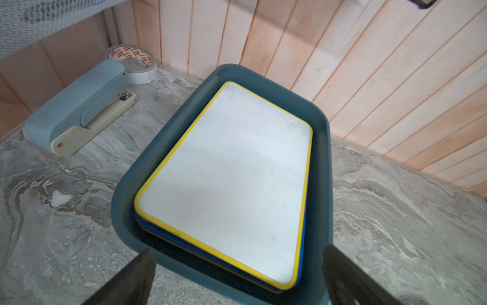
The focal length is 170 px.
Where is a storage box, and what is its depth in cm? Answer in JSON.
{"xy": [319, 158], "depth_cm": 30.2}
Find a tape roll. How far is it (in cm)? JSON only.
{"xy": [134, 65], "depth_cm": 35.0}
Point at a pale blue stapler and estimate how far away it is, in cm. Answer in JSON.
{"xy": [79, 108], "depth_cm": 23.0}
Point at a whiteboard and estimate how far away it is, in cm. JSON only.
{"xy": [226, 179], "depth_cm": 24.3}
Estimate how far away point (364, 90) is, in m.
0.390
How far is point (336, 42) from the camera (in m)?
0.327
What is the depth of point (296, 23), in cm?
31.2
